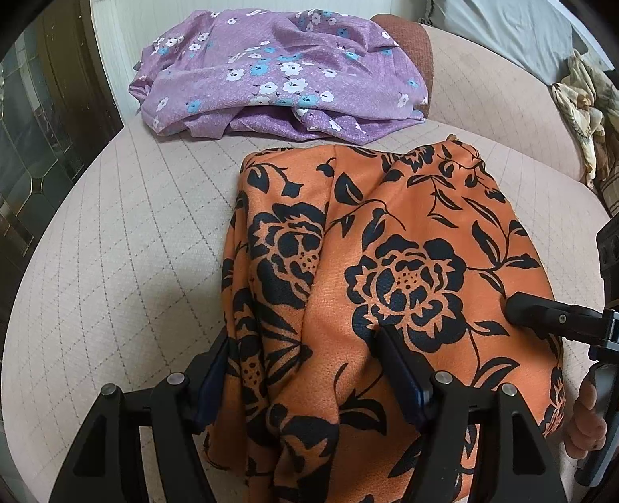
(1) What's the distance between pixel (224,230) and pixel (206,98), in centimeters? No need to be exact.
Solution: 17 centimeters
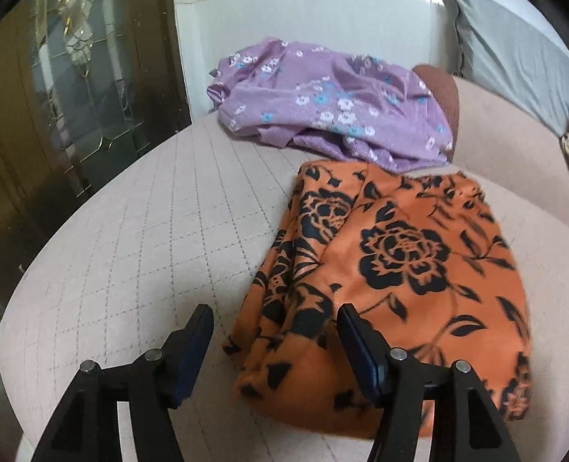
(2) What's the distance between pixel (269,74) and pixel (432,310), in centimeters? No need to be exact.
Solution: 59 centimeters
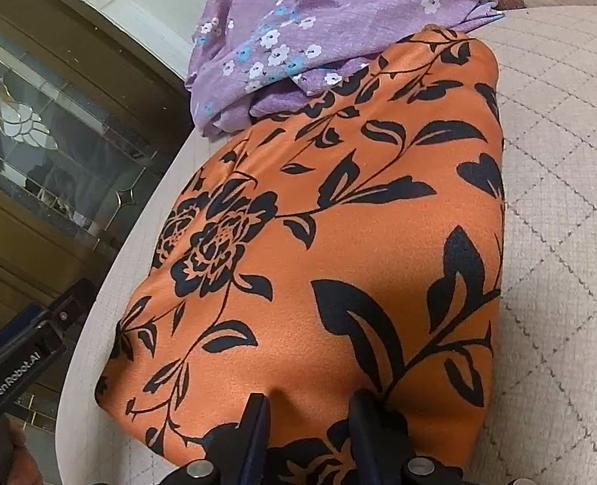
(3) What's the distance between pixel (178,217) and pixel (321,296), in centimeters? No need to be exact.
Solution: 16 centimeters
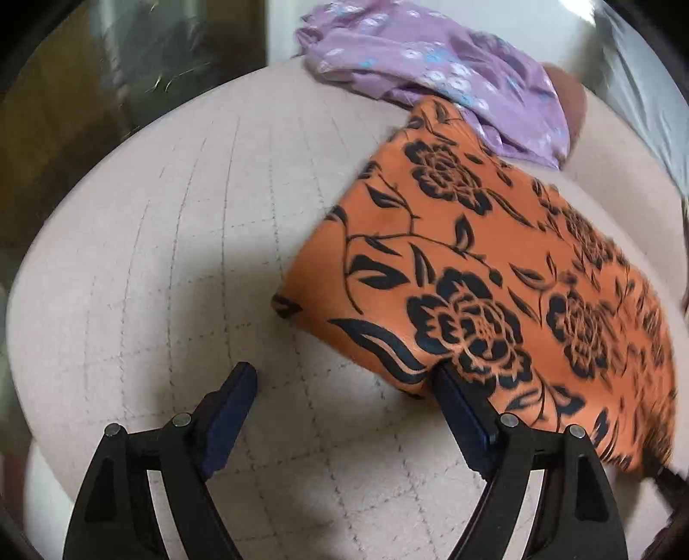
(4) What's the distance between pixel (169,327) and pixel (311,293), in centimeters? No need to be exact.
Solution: 8 centimeters
